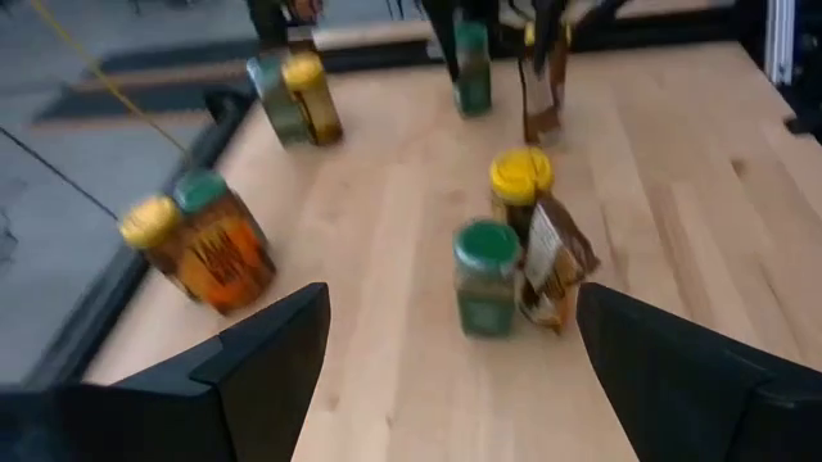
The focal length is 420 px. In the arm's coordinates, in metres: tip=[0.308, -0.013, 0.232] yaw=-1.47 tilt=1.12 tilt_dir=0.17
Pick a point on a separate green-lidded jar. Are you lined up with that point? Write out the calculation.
Separate green-lidded jar: pixel (486, 243)
Spot straight below the gripper: below the picture
Error right in the picture: about 0.021 m
Error up in the picture: about 0.132 m
Picture right, in the arm's axes = (cos(yaw), sin(yaw)) = (cos(-1.47), sin(-1.47)) = (0.101, -0.995)
Picture up, in the arm's axes = (-sin(yaw), cos(yaw)) = (0.995, 0.101)
Move = error right * picture right + error up * picture up = 0.021 * (0.101, -0.995) + 0.132 * (0.995, 0.101) = (0.133, -0.008) m
New position = tip + move = (0.308, -0.013) + (0.133, -0.008) = (0.441, -0.021) m
Distance to move = sqrt(0.133^2 + (-0.008)^2) = 0.133 m
Lined up (within 0.02 m)? 0.133 >= 0.02, so no
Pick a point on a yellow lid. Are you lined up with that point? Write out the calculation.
Yellow lid: pixel (520, 167)
Spot straight below the gripper: below the picture
Error right in the picture: about 0.057 m
Error up in the picture: about 0.201 m
Picture right, in the arm's axes = (cos(yaw), sin(yaw)) = (cos(-1.47), sin(-1.47)) = (0.101, -0.995)
Picture up, in the arm's axes = (-sin(yaw), cos(yaw)) = (0.995, 0.101)
Move = error right * picture right + error up * picture up = 0.057 * (0.101, -0.995) + 0.201 * (0.995, 0.101) = (0.206, -0.036) m
New position = tip + move = (0.308, -0.013) + (0.206, -0.036) = (0.514, -0.049) m
Distance to move = sqrt(0.206^2 + (-0.036)^2) = 0.209 m
Lined up (within 0.02 m)? 0.209 >= 0.02, so no
